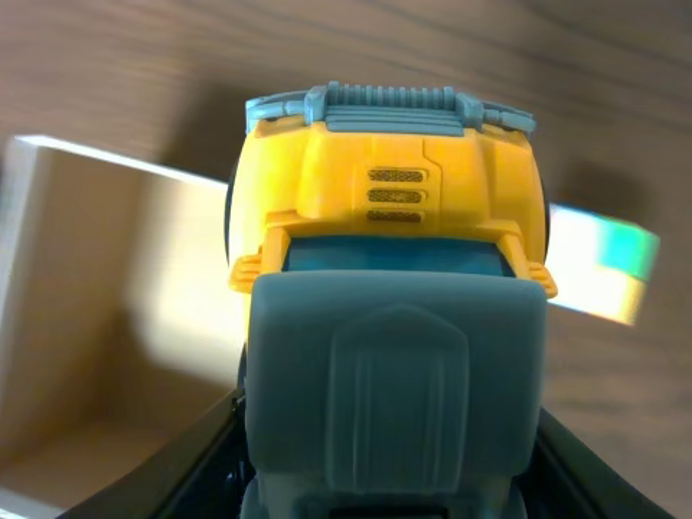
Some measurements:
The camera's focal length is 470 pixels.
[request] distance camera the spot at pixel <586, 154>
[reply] 279 millimeters
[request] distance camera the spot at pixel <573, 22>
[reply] 275 millimeters
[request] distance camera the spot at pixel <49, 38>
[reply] 338 millimeters
